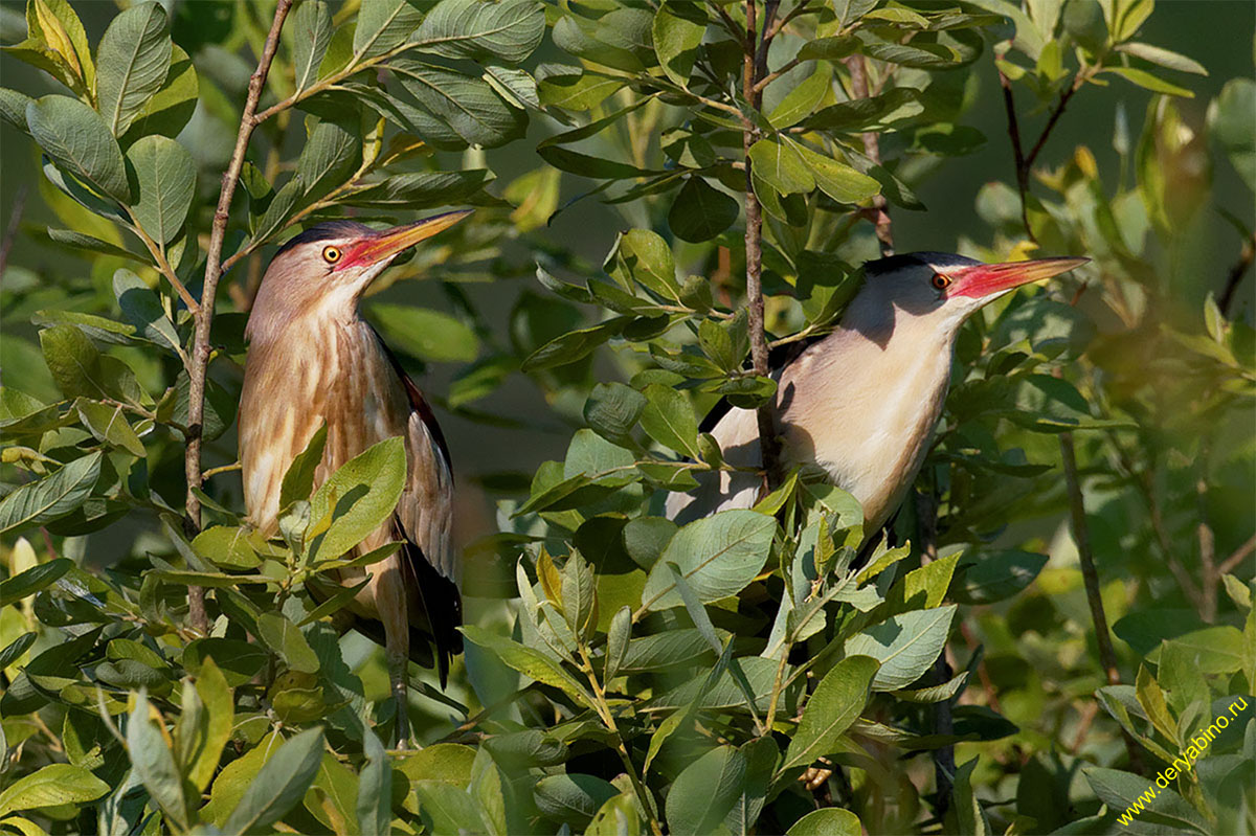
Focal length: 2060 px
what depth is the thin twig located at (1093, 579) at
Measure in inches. 30.1 in.
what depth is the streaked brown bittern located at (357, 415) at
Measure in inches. 31.7 in.
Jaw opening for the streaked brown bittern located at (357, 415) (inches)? 3.1 in.
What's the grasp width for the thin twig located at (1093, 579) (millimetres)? 6 mm.
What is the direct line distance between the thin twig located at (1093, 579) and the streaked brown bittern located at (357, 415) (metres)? 0.289 m.
